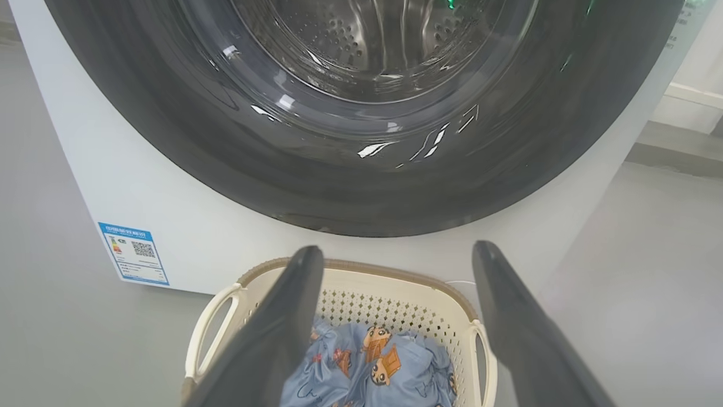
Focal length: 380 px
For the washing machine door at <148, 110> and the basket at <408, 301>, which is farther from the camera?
The basket.
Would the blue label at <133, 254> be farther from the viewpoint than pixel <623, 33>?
Yes.
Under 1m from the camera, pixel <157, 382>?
Yes.
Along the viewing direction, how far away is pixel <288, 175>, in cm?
Approximately 38.8cm.
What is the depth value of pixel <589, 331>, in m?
Approximately 0.615m.
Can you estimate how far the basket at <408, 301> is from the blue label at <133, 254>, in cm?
Approximately 37.8cm.
